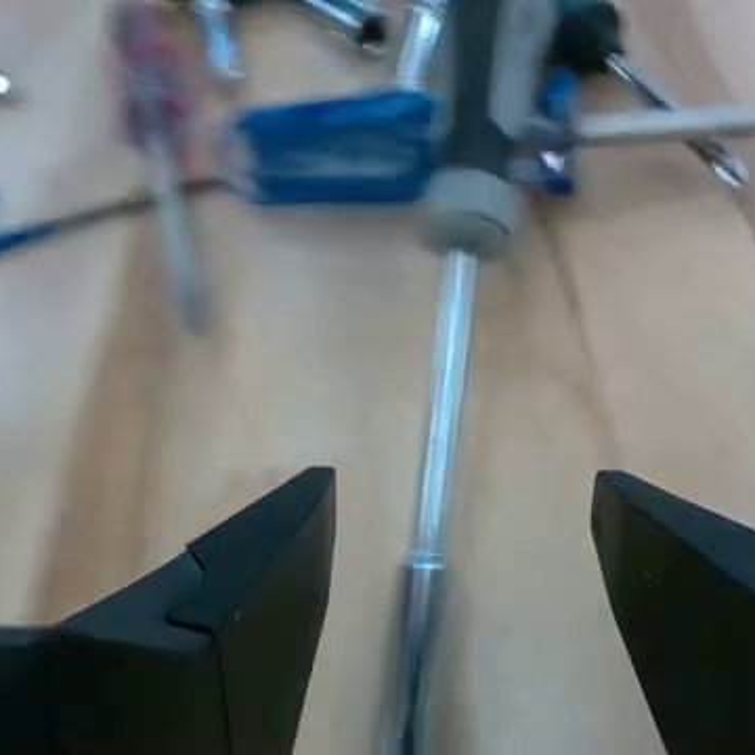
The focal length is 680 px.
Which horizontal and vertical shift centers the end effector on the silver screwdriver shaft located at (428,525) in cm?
left 0.5 centimetres, then down 1.8 centimetres
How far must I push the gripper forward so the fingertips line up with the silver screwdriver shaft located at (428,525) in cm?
2.2 centimetres
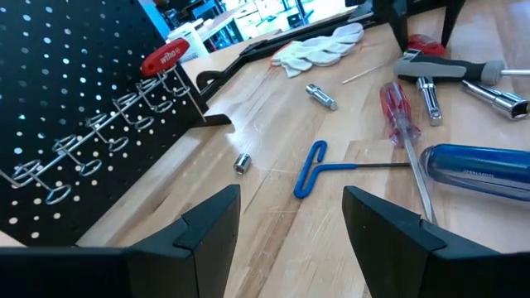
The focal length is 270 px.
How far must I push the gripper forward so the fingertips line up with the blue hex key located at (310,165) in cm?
15.9 centimetres
